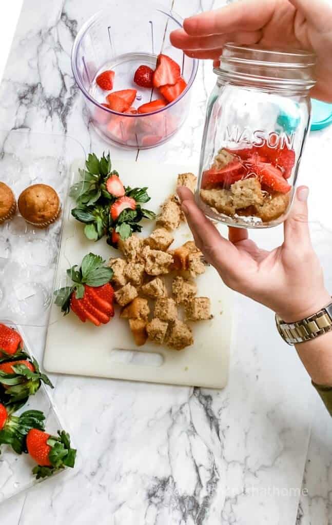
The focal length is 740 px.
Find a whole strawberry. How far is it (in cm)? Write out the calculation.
Position in the image: (89, 291)
Edges: (84, 322), (91, 254)
Span in the image = √((91 - 84)² + (322 - 254)²) = 68 px
True span ≈ 7.3 cm
Depth = focal length × true span / span in the image = 740 × 7.3 / 68 = 79.4 cm
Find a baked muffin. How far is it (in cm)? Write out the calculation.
Position in the image: (39, 205)
Edges: (28, 187), (51, 223)
Span in the image = √((51 - 28)² + (223 - 187)²) = 43 px
True span ≈ 4.6 cm
Depth = focal length × true span / span in the image = 740 × 4.6 / 43 = 79.2 cm
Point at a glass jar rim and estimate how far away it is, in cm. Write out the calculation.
Position in the image: (267, 66)
Edges: (220, 61), (313, 70)
Span in the image = √((313 - 220)² + (70 - 61)²) = 93 px
True span ≈ 7.4 cm
Depth = focal length × true span / span in the image = 740 × 7.4 / 93 = 58.9 cm
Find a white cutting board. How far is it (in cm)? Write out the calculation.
Position in the image: (116, 334)
Edges: (116, 162), (149, 381)
Span in the image = √((149 - 116)² + (381 - 162)²) = 221 px
True span ≈ 23.9 cm
Depth = focal length × true span / span in the image = 740 × 23.9 / 221 = 80.0 cm
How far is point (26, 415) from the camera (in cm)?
76.9
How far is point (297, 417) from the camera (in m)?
0.78
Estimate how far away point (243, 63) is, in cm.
58.9
